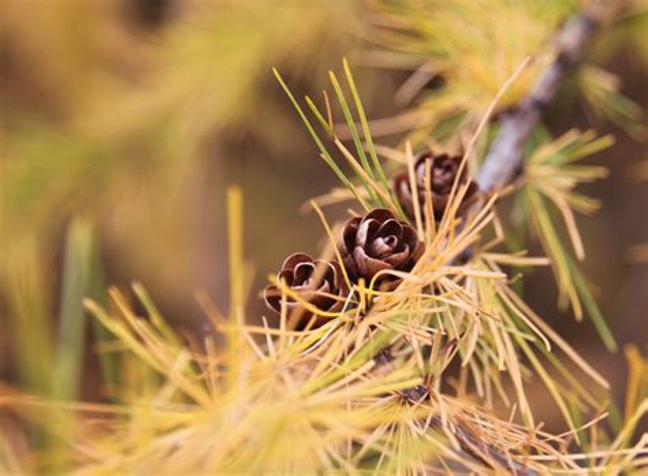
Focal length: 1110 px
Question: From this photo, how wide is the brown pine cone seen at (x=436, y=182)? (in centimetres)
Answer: 1.3 cm

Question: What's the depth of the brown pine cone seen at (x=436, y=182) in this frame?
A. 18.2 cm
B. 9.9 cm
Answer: A. 18.2 cm

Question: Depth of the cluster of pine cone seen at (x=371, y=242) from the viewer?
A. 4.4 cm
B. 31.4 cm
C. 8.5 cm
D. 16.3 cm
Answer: D. 16.3 cm

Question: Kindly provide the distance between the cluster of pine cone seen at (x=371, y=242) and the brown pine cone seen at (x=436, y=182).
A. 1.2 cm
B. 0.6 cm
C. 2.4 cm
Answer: C. 2.4 cm

